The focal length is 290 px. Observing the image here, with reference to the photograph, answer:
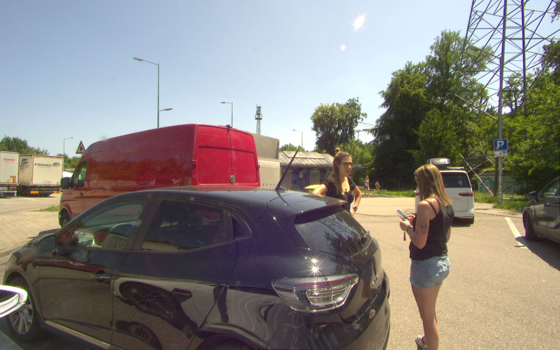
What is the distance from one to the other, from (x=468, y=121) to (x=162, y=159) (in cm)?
5710

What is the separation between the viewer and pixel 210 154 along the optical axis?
16.9 feet

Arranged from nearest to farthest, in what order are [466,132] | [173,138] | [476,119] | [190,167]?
1. [190,167]
2. [173,138]
3. [466,132]
4. [476,119]

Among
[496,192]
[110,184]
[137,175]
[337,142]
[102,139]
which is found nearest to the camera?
[137,175]

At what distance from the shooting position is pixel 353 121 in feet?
208

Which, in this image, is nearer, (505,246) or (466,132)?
(505,246)

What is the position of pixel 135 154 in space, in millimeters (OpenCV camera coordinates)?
(-3022, -525, 5970)

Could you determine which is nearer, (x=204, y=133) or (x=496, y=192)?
(x=204, y=133)

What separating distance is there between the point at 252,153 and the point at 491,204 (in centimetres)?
1859

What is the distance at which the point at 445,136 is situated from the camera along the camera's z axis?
103 ft

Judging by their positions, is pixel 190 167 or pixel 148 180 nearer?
pixel 190 167

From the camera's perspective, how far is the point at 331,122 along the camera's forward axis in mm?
62017

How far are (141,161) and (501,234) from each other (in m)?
9.60

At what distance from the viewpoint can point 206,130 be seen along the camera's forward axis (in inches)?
202

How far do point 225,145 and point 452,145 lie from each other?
31.8 metres

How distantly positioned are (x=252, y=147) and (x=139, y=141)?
2336 mm

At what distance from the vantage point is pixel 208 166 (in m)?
5.09

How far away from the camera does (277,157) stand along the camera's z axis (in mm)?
9578

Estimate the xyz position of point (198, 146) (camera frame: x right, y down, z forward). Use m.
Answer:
(-1.42, -0.57, 4.99)

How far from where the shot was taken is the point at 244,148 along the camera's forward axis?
5889 mm

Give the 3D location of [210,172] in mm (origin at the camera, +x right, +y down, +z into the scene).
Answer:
(-1253, -134, 5114)

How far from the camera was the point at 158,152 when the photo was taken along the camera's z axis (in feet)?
17.9

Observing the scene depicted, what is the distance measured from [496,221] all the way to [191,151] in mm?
11750
